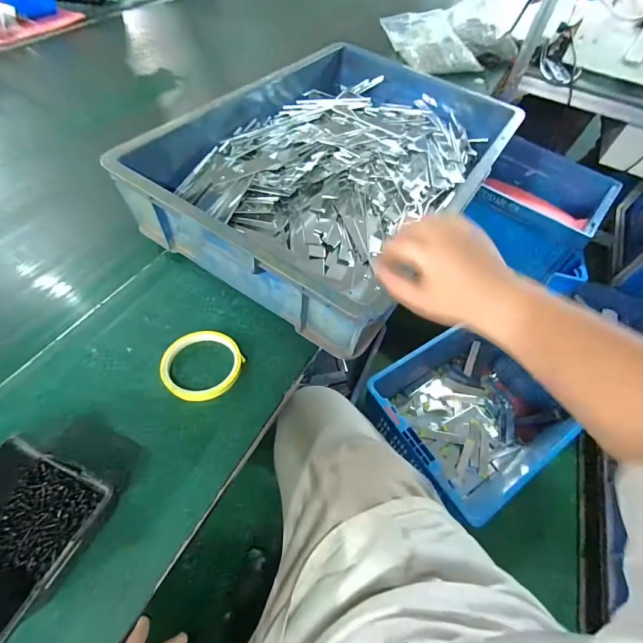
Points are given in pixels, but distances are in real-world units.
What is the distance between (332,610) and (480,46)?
1417 mm

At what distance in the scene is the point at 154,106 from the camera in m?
0.91

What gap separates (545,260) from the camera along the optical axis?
1.09m

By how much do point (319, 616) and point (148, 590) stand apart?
184mm

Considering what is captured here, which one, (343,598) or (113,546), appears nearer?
(113,546)

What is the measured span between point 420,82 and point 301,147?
349 mm

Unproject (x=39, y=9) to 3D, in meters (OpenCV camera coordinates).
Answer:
(-0.781, -0.868, 0.990)

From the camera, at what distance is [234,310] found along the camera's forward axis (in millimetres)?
507

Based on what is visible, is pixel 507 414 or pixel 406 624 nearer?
pixel 406 624

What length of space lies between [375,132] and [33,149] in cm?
68.9

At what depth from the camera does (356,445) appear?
1.707 ft

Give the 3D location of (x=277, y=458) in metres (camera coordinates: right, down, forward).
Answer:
(-0.078, 0.243, 0.645)

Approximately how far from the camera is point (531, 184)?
1321 millimetres

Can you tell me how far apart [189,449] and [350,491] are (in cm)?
22.0

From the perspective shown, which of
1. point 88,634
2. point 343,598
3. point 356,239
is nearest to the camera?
point 88,634

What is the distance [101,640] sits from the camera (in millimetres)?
320

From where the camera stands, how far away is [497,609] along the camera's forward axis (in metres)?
0.38

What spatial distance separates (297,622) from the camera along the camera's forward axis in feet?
1.31

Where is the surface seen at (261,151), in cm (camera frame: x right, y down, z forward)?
(-10.2, -28.9, 59.9)

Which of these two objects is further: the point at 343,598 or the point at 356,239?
the point at 356,239

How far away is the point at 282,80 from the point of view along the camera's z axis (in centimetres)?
65.9

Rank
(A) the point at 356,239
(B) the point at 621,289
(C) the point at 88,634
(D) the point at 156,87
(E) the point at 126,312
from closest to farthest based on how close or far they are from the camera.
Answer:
(C) the point at 88,634 → (E) the point at 126,312 → (A) the point at 356,239 → (D) the point at 156,87 → (B) the point at 621,289

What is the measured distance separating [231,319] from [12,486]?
0.909 feet
